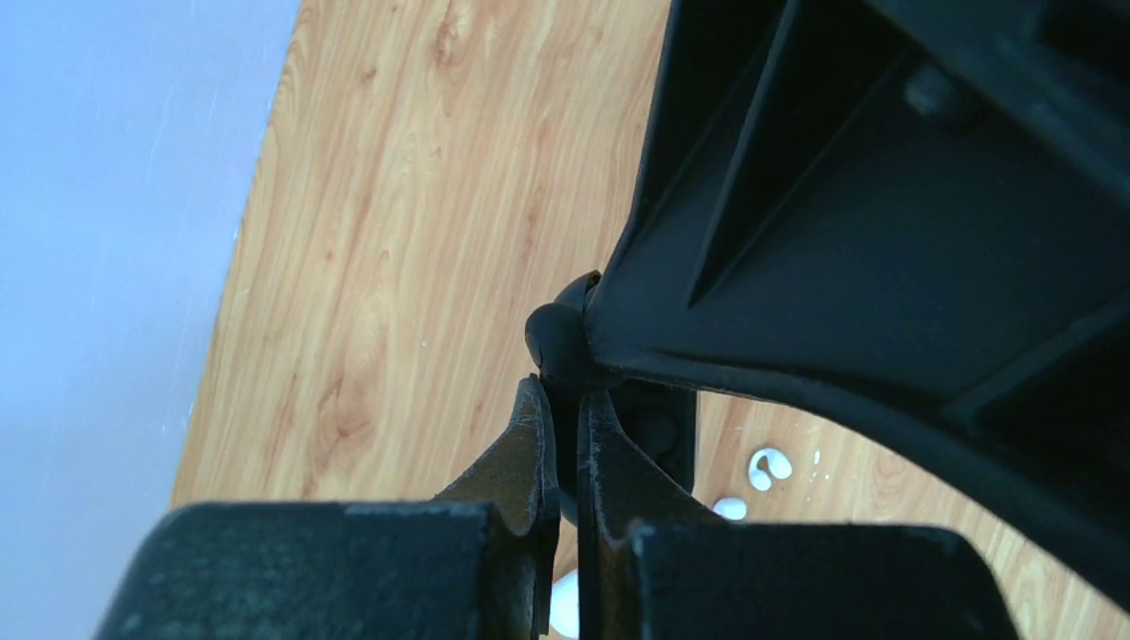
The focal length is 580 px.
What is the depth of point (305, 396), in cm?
47.0
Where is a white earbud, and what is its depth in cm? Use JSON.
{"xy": [778, 460], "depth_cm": 36.5}
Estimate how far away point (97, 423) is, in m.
0.43
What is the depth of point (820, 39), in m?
0.06
